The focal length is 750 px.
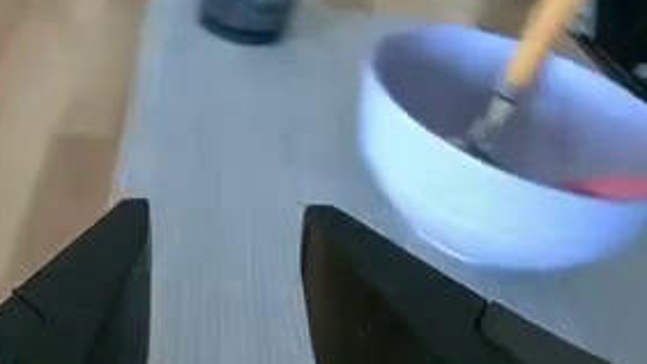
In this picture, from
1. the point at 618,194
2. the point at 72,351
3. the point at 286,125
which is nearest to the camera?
the point at 72,351

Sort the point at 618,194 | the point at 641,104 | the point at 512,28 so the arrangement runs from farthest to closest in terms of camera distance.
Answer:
1. the point at 512,28
2. the point at 641,104
3. the point at 618,194

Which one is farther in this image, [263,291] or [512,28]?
[512,28]

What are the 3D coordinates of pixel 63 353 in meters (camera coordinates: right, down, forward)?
(-0.022, 0.015, 0.062)

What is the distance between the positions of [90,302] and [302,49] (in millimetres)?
503

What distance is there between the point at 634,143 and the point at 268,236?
0.187 m

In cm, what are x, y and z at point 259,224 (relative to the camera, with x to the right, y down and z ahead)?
(-3.4, 2.1, 38.0)

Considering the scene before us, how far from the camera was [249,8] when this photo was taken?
0.526 meters

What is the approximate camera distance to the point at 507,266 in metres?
0.383

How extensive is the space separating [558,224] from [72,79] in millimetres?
277

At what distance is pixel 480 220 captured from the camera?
349mm

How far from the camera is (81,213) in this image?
34.4cm

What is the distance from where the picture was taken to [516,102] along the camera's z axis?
0.448 meters

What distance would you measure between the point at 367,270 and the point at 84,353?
3.5 cm

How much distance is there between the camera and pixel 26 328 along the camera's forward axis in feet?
0.213

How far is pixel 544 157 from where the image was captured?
44.4 cm

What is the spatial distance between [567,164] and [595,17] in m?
0.486

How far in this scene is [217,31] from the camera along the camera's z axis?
1.772 feet

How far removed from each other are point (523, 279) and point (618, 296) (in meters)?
0.054

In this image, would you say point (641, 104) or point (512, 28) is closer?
point (641, 104)

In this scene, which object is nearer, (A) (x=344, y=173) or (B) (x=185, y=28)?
(A) (x=344, y=173)

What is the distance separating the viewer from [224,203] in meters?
0.384

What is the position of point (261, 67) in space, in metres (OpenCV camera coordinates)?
(-0.045, -0.080, 0.521)
